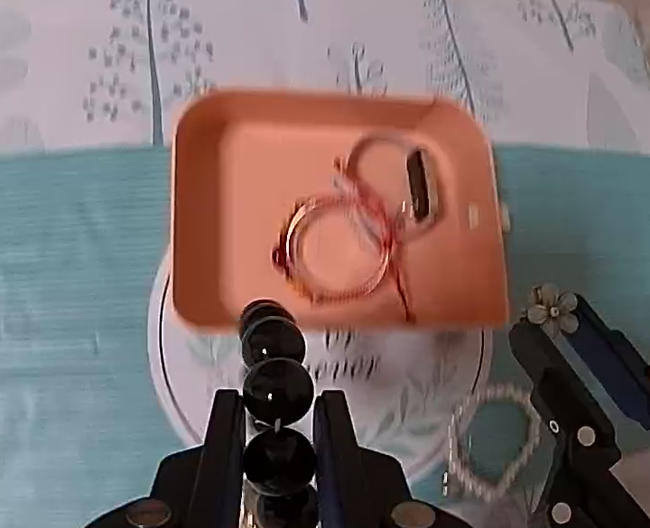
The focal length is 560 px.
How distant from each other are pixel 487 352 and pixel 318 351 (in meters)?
0.109

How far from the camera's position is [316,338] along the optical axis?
31.2 centimetres

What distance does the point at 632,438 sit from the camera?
1.163ft

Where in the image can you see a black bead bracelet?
(273, 379)

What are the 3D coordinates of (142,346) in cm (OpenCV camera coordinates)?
(-9.9, 4.5, 28.9)

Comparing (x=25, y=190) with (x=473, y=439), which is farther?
(x=473, y=439)

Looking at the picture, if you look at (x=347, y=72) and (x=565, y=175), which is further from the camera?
(x=565, y=175)

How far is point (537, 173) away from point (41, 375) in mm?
344

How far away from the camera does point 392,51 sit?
359 mm

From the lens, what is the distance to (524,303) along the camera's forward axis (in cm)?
34.9

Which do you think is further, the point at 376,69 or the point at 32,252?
the point at 376,69

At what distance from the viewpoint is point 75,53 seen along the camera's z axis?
30.7 cm

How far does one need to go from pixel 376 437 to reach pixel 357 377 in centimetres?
3.7

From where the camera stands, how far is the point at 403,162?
343 millimetres

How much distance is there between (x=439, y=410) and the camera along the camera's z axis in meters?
0.323

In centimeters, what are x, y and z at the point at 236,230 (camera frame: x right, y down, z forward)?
(-5.0, -1.9, 31.1)

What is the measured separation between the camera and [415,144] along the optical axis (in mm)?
346

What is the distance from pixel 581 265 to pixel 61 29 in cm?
38.7
